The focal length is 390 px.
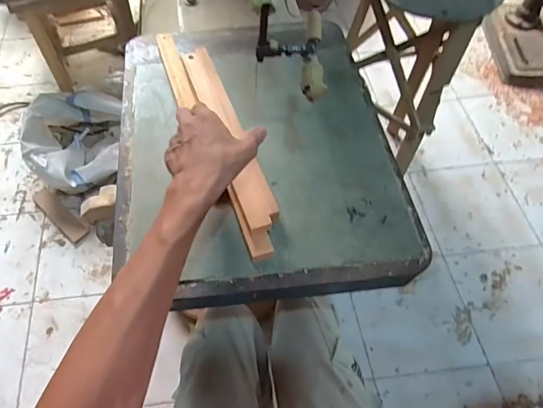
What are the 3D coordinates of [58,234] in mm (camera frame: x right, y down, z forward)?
(-673, 96, 1175)

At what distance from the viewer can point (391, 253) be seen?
0.466m

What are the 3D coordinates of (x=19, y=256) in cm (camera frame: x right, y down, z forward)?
(-77.6, 16.3, 113.0)

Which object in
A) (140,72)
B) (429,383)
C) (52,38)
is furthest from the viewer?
(52,38)

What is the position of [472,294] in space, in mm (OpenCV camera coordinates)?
(545, 249, 1168)

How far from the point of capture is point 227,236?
0.461 metres

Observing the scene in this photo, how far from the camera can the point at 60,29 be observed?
1620mm

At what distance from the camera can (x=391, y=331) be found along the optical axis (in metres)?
1.102

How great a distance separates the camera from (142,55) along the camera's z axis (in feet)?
2.067

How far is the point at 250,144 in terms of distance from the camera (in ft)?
1.311

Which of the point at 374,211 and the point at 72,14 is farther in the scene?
the point at 72,14

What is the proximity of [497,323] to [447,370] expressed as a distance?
0.206 m

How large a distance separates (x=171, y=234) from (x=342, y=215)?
0.785ft

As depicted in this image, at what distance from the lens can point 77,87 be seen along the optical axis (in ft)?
4.979

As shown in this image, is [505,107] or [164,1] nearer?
[164,1]

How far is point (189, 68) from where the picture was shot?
563 mm

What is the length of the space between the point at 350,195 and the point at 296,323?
0.213m

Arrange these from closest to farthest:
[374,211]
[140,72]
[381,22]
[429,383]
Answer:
[374,211], [140,72], [381,22], [429,383]

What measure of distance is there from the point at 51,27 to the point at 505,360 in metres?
1.731

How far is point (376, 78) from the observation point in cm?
152.7

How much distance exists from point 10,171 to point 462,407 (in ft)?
4.942

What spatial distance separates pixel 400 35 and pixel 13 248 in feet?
4.136

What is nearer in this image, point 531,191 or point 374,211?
point 374,211
